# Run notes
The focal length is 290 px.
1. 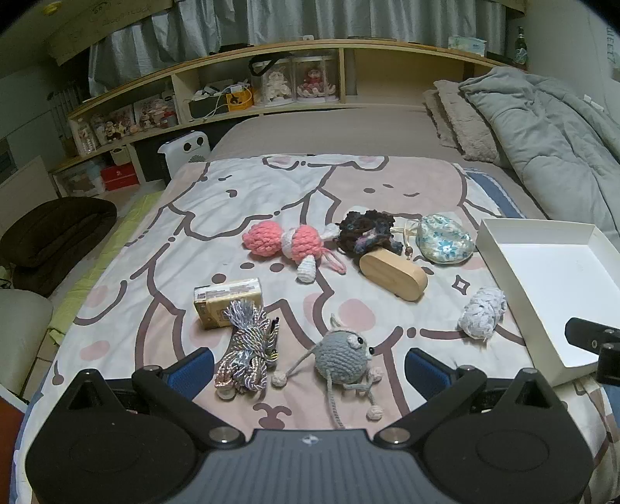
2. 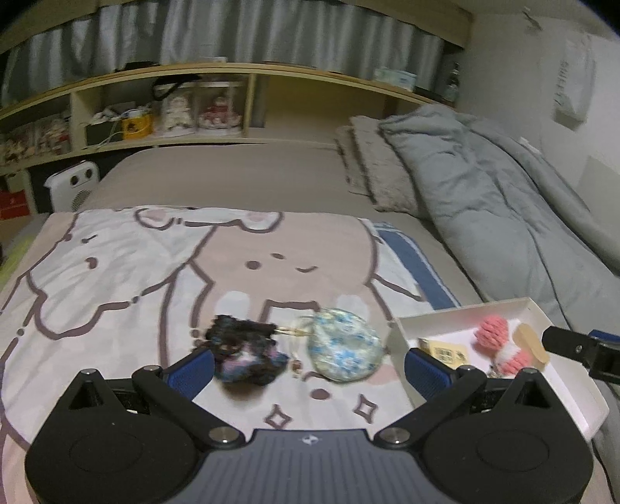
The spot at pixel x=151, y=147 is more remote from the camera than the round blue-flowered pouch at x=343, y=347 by 0.53 m.
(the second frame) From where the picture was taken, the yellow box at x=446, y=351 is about 0.33 m away.
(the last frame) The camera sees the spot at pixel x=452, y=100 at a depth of 1.06 m.
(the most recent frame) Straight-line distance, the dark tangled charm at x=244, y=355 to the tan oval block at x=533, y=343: 0.43 m.
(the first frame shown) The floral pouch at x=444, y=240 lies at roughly 0.39 m from the camera.
